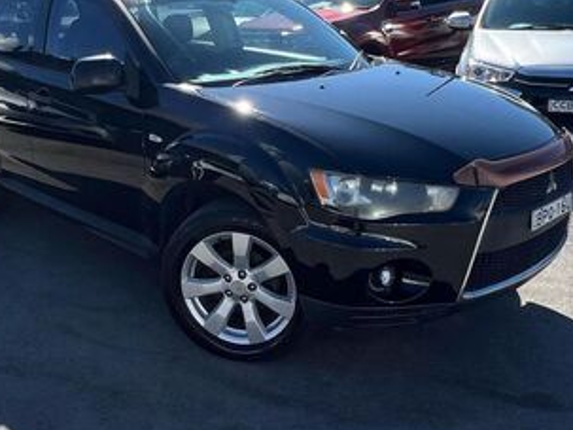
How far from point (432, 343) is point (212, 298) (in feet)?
3.59

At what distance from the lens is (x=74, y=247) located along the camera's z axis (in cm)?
479

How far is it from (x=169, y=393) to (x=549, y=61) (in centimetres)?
429

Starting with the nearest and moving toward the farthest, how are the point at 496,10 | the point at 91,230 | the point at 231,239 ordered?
1. the point at 231,239
2. the point at 91,230
3. the point at 496,10

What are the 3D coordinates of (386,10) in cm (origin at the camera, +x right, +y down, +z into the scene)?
(144, -295, 1018)

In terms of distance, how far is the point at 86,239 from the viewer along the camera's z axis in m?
4.93

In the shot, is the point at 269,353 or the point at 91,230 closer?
the point at 269,353

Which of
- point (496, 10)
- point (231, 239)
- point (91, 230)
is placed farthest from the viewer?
point (496, 10)

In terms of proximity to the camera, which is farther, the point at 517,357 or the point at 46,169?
the point at 46,169

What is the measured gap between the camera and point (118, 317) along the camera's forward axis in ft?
12.7

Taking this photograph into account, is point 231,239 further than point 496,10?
No

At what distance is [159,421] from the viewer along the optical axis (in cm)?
304

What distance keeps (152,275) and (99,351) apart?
0.88m

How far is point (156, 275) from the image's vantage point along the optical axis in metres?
4.34

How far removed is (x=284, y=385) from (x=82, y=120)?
182cm

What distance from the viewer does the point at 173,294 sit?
137 inches

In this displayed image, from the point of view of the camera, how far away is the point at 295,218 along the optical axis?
3.03 metres

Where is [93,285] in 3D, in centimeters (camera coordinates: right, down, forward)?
(-115, 41, 424)

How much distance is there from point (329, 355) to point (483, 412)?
717mm

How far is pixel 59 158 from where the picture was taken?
4.16 m

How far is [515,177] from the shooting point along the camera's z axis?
3160 millimetres

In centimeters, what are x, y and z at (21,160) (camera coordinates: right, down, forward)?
(-174, -35, 454)

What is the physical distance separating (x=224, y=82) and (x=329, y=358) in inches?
56.6
